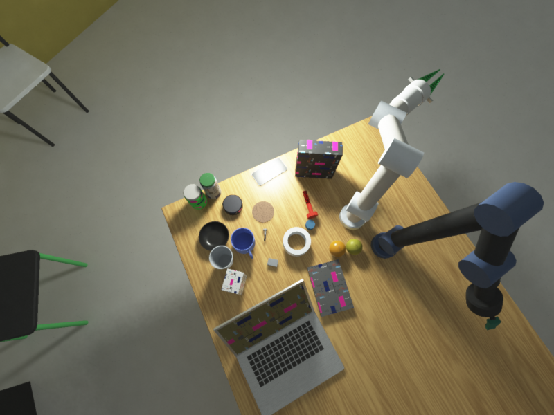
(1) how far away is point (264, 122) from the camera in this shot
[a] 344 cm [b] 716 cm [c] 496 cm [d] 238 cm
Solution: d
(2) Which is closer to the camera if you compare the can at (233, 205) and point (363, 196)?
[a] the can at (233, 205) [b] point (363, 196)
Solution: b
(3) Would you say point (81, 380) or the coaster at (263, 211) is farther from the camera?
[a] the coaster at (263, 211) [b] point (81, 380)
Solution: b
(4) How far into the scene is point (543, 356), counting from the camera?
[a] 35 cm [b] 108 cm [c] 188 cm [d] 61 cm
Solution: b
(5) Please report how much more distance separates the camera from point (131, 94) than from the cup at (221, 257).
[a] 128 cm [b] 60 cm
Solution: a
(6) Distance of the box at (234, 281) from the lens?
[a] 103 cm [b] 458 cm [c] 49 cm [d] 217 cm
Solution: a
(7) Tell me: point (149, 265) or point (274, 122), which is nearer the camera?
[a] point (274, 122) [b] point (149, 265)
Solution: b
